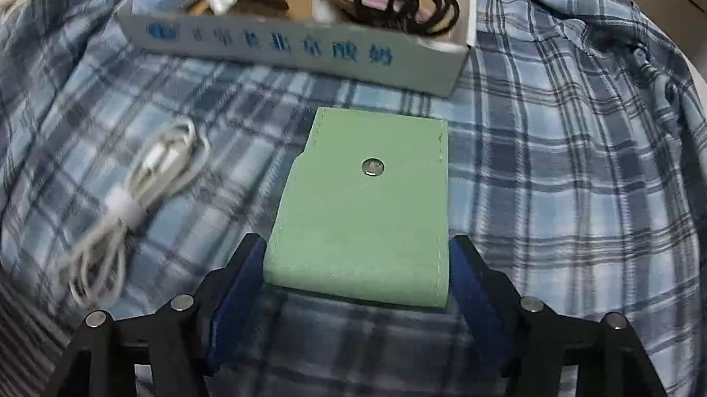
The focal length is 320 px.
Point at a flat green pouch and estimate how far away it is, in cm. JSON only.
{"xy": [364, 219], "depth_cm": 12.6}
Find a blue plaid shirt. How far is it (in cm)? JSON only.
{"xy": [589, 183], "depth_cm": 14.7}
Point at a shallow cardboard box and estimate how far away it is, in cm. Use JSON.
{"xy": [302, 52], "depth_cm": 17.1}
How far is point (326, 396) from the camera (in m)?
0.101
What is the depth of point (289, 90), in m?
0.177
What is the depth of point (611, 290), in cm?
11.5
